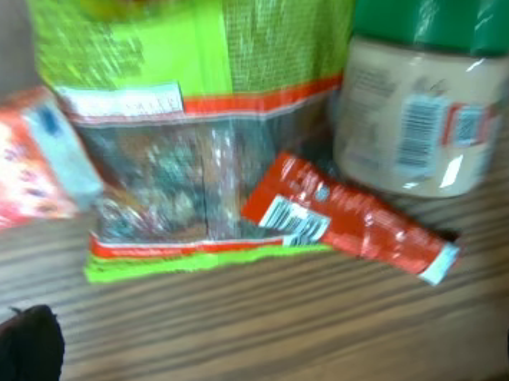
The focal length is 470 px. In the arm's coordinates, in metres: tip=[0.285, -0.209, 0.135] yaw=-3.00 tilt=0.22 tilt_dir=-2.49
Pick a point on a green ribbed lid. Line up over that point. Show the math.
Green ribbed lid: at (453, 16)
Going straight down, the gripper lands at: (236, 160)
Gap right in the picture ≈ 0.076 m
Gap up in the picture ≈ 0.059 m
Picture right, in the arm's axes = (cos(yaw), sin(yaw)) = (cos(-3.00), sin(-3.00)) = (-0.990, -0.141)
Picture up, in the arm's axes = (-sin(yaw), cos(yaw)) = (0.141, -0.990)
Move = gap right × picture right + gap up × picture up = 0.076 × (-0.990, -0.141) + 0.059 × (0.141, -0.990) = (-0.067, -0.069) m
Goal = tip + move = (0.285, -0.209) + (-0.067, -0.069) = (0.218, -0.278) m
Length of the move = √((-0.067)² + (-0.069)²) = 0.096 m
Lined up to begin with (within 0.02 m)? 0.096 ≥ 0.02, so no
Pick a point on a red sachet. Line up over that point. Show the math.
Red sachet: at (301, 205)
Going straight down, the gripper lands at: (236, 160)
Gap right in the picture ≈ 0.029 m
Gap up in the picture ≈ -0.023 m
Picture right, in the arm's axes = (cos(yaw), sin(yaw)) = (cos(-3.00), sin(-3.00)) = (-0.990, -0.141)
Picture up, in the arm's axes = (-sin(yaw), cos(yaw)) = (0.141, -0.990)
Move = gap right × picture right + gap up × picture up = 0.029 × (-0.990, -0.141) + (-0.023) × (0.141, -0.990) = (-0.032, 0.019) m
Goal = tip + move = (0.285, -0.209) + (-0.032, 0.019) = (0.253, -0.190) m
Length of the move = √((-0.032)² + 0.019²) = 0.037 m
Lined up to begin with (within 0.02 m)? 0.037 ≥ 0.02, so no
